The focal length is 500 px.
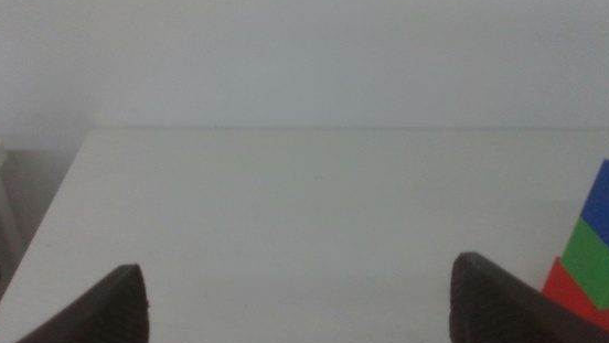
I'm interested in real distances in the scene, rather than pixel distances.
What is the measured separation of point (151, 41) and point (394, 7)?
29.5cm

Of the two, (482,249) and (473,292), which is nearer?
(473,292)

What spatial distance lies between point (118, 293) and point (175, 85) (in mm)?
567

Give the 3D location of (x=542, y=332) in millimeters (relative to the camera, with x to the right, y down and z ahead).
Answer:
(38, 26, 83)

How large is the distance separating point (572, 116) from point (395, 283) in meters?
0.43

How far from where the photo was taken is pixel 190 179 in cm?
57.8

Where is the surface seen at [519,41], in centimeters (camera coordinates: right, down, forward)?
(27.1, -16.5, 64.3)

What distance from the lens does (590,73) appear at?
679 mm

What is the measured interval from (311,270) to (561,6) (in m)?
0.45

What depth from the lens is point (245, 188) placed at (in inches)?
22.36

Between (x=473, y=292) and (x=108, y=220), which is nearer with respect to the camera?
(x=473, y=292)

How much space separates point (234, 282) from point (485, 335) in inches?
14.33

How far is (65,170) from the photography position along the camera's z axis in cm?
69.3

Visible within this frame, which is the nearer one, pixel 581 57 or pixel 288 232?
pixel 288 232

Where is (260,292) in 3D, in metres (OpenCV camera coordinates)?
(-0.038, 0.106, 0.438)

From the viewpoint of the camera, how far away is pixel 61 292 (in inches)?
16.77

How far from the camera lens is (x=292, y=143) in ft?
2.15

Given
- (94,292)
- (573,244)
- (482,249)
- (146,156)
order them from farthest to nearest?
(146,156)
(482,249)
(573,244)
(94,292)

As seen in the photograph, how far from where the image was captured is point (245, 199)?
550mm

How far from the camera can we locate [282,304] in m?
0.43

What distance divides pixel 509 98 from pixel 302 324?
1.480ft

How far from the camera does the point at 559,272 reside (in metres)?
0.41

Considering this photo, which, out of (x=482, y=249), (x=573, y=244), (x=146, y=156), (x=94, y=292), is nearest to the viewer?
(x=94, y=292)
